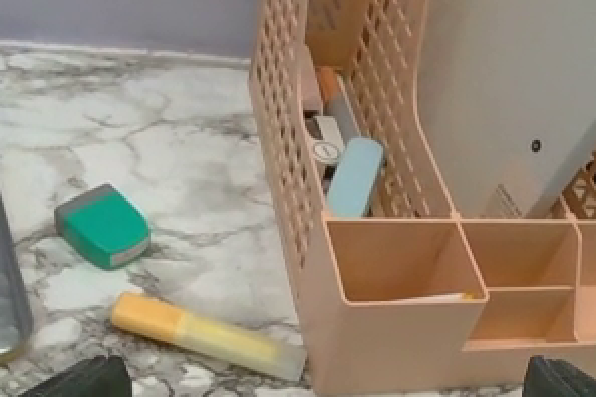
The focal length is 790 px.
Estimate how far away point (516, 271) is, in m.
0.517
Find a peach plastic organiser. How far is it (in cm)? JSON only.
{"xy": [564, 297], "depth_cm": 49.7}
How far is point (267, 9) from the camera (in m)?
0.594
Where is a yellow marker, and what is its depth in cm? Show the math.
Location: (159, 319)
Opposite edges: (115, 307), (303, 365)
Size in the image = √((303 − 115)² + (365 − 307)²) = 197 px
Actual size ≈ 11.6 cm
Distance from the camera = focal length × actual size / size in the image = 790 × 11.6 / 197 = 46.5 cm
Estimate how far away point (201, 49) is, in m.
0.682
